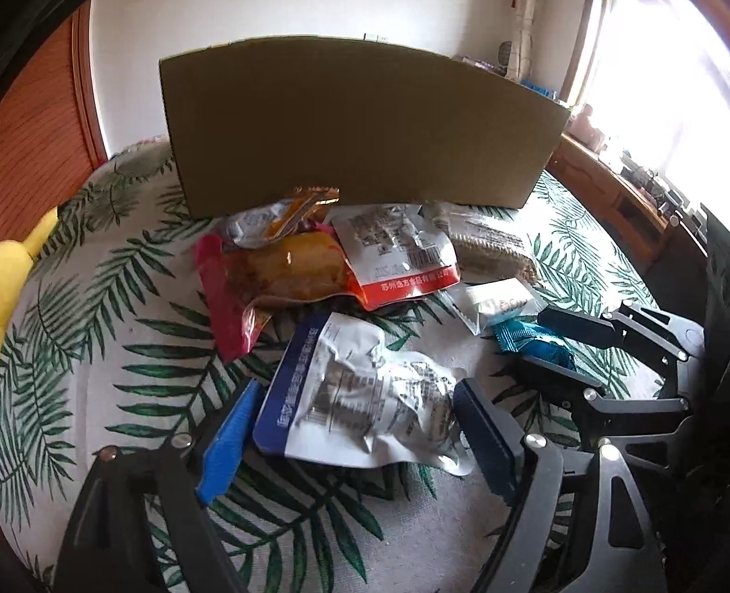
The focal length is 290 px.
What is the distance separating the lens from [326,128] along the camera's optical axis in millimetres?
152

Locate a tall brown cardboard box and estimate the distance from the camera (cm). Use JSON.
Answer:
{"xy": [358, 122], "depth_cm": 15.3}

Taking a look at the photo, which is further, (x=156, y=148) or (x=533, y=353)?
(x=156, y=148)

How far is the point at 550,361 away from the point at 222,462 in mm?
161

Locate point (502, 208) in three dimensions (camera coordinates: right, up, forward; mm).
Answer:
(136, 88, 252)

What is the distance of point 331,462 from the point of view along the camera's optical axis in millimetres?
87

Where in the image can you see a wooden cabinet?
[619,201]

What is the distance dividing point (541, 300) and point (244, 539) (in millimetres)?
218

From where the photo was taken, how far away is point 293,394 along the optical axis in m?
0.10

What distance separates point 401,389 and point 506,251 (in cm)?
12.5

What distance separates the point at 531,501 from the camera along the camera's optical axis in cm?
4.5

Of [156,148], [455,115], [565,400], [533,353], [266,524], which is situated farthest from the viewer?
[156,148]

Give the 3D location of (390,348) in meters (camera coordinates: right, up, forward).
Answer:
(0.012, -0.026, 0.140)

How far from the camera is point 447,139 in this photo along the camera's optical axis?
0.17m

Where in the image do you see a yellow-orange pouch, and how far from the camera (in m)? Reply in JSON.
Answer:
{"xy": [288, 271], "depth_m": 0.121}

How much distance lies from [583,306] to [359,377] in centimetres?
20.1

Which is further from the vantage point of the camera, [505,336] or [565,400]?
[505,336]

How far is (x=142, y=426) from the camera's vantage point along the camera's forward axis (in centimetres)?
9.2

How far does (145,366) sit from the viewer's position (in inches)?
4.33

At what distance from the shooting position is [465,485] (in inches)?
3.96
